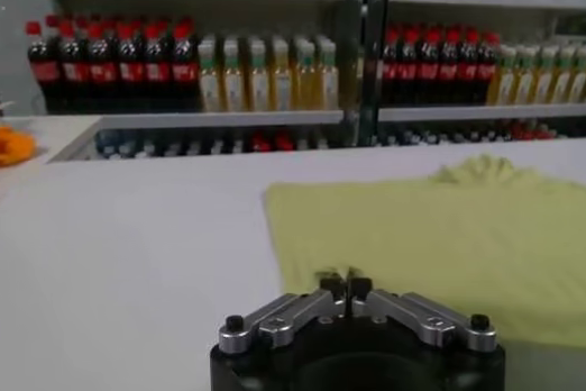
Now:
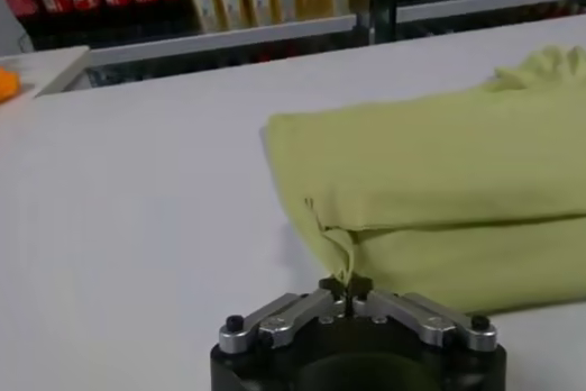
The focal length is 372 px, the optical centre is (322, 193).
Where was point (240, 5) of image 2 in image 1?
[242, 92]
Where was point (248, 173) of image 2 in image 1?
[235, 257]
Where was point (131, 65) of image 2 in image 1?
[133, 131]
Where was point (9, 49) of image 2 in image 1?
[24, 110]
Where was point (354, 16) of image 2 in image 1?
[341, 111]
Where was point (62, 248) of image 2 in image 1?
[64, 312]
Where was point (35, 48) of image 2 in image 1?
[48, 110]
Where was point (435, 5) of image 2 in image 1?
[412, 110]
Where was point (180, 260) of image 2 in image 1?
[168, 332]
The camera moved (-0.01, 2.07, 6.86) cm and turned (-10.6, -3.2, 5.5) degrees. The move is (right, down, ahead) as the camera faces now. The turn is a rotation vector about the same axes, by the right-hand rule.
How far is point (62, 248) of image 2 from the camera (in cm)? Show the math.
Same point in image 1: (64, 312)
Lens distortion: small
Without the rotation = (64, 312) rotated by (10.6, 3.2, -5.5) degrees = (112, 258)
Disparity in x = 112 - 62 = 50 px
Pixels from centre = 112 - 322 = -210 px
Depth = (focal length × move right - pixels from centre × move ahead) / disparity = (372 × (-0.01) - (-210) × 6.86) / 50 = (-3.72 - (-1440.6)) / 50 = 1436.88 / 50 = 28.7 cm
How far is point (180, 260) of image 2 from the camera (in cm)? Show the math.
Same point in image 1: (168, 332)
Lens distortion: small
Without the rotation = (168, 332) rotated by (10.6, 3.2, -5.5) degrees = (209, 268)
Disparity in x = 209 - 180 = 29 px
Pixels from centre = 209 - 322 = -113 px
Depth = (focal length × move right - pixels from centre × move ahead) / disparity = (372 × (-0.01) - (-113) × 6.86) / 29 = (-3.72 - (-775.18)) / 29 = 771.46 / 29 = 26.6 cm
